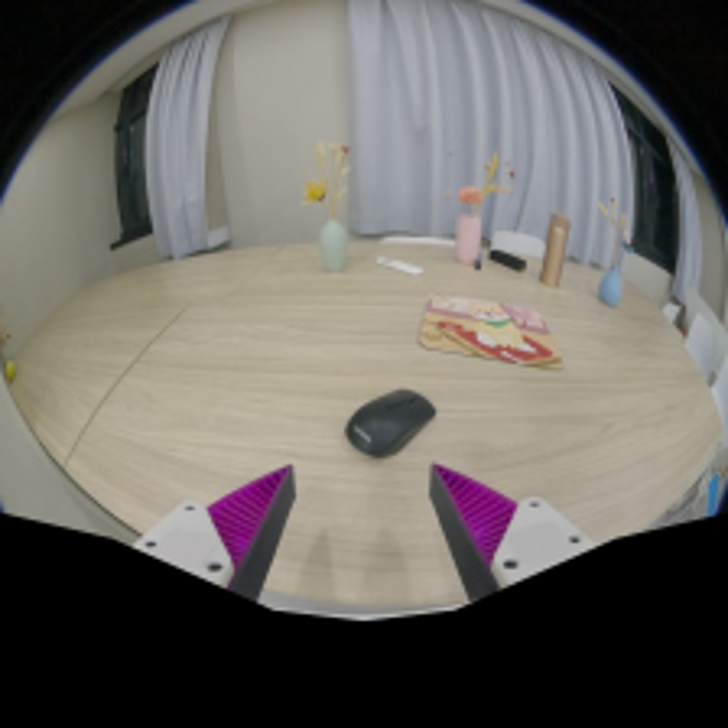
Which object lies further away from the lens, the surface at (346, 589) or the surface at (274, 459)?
surface at (274, 459)

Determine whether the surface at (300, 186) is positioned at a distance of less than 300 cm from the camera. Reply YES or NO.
YES

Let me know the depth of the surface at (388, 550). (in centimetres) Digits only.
20.6

